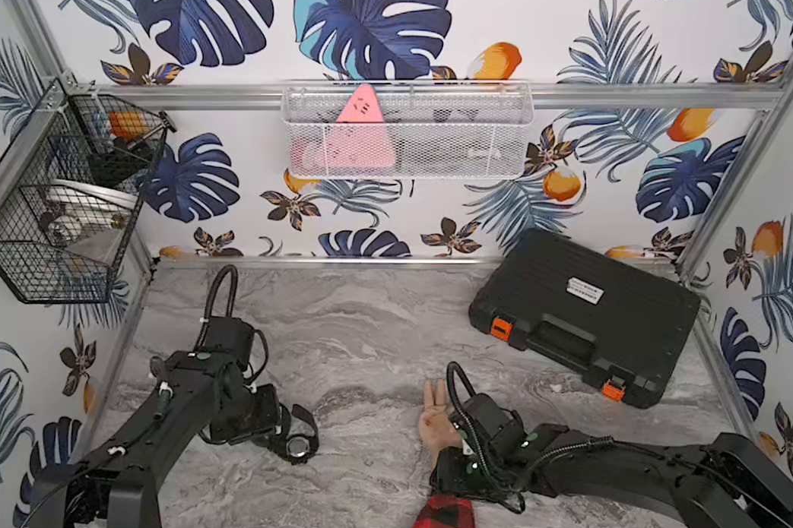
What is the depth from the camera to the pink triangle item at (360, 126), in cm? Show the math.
Edge pixels: (360, 85), (360, 168)
Actual span: about 13.3 cm
Apparent span = 168 - 85 = 83 px
Focal length: about 570 px
Depth = focal length * actual span / apparent span = 570 * 13.3 / 83 = 91.3 cm
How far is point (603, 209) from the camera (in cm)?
118.1
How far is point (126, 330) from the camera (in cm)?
117.7
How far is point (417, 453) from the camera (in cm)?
95.9
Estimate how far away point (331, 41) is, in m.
0.901
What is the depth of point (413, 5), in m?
0.852
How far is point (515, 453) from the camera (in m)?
0.675
